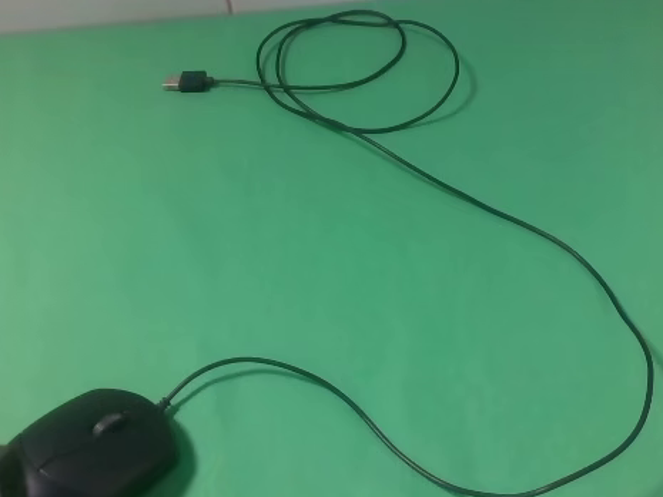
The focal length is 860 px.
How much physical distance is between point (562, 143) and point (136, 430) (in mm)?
315

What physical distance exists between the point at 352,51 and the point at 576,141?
18.2 cm

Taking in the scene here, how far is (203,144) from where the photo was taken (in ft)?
1.880

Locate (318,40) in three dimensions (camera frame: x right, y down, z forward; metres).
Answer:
(-0.010, -0.156, 0.647)

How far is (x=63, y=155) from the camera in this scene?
22.73 inches

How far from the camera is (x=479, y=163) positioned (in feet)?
1.759

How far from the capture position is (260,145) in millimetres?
567

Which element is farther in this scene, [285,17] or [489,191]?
[285,17]

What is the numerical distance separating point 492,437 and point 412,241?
13.4 cm

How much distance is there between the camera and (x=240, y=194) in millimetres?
535

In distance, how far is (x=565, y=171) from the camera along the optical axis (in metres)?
0.524

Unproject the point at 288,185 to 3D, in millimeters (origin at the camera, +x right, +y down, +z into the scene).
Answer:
(-27, -39, 537)

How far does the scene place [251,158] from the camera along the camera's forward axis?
558 mm

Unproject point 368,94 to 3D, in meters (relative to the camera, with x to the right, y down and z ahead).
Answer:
(0.026, -0.107, 0.596)

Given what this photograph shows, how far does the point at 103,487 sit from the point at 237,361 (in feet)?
0.317

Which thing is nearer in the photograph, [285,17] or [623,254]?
[623,254]

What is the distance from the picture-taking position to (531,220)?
49.8 centimetres

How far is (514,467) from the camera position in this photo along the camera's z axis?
0.391m

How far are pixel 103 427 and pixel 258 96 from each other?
289 millimetres

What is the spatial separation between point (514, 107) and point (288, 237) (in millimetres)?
182

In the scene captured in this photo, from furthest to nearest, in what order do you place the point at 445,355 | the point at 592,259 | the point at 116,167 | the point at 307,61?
the point at 307,61
the point at 116,167
the point at 592,259
the point at 445,355

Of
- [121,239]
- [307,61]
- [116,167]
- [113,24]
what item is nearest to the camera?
[121,239]

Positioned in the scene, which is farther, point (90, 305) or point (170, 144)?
point (170, 144)
